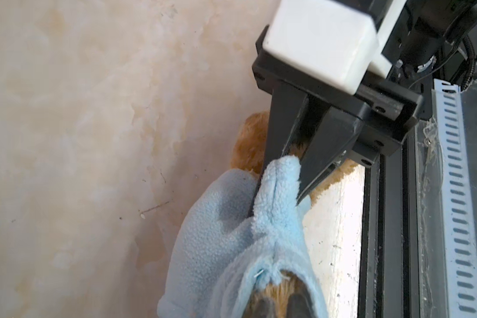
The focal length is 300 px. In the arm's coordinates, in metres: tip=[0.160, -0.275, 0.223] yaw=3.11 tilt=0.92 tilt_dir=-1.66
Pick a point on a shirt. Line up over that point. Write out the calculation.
Shirt: at (217, 261)
Where the gripper would land: (257, 306)
Offset right in the image ≈ -0.026 m
Offset up in the image ≈ 0.022 m
Image right, in the arm's axes = (cos(yaw), sin(yaw)) = (cos(3.11), sin(3.11)) = (-1.000, 0.032)
Image up, in the arm's axes = (-sin(yaw), cos(yaw)) = (-0.032, -1.000)
Move = offset right × image right + offset up × image up = -0.026 × (-1.000, 0.032) + 0.022 × (-0.032, -1.000) = (0.025, -0.023) m
New position = tip + move = (0.160, -0.275) + (0.025, -0.023) = (0.185, -0.298) m
Length of the move = √(0.025² + (-0.023)²) = 0.034 m
Already lined up (within 0.02 m)? 0.034 ≥ 0.02, so no
